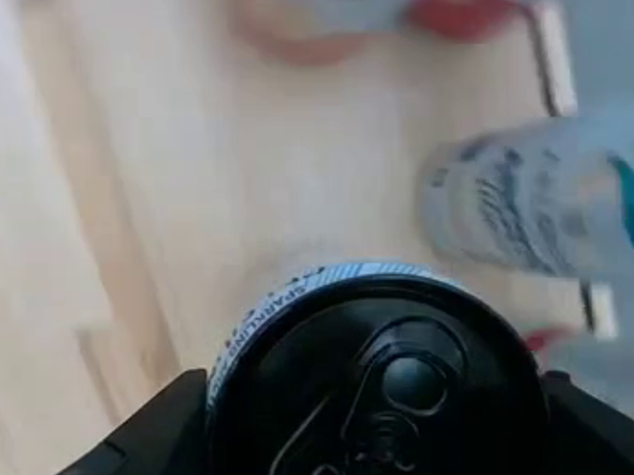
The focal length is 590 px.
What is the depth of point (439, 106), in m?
0.265
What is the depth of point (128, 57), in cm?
23.8
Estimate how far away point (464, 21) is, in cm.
23.0
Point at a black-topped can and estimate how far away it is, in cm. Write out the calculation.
Position in the image: (377, 450)
Opposite edges: (211, 438), (543, 438)
Size in the image = 543 − 211 = 332 px
Actual size ≈ 5.3 cm
Distance from the camera = focal length × actual size / size in the image = 590 × 5.3 / 332 = 9.4 cm
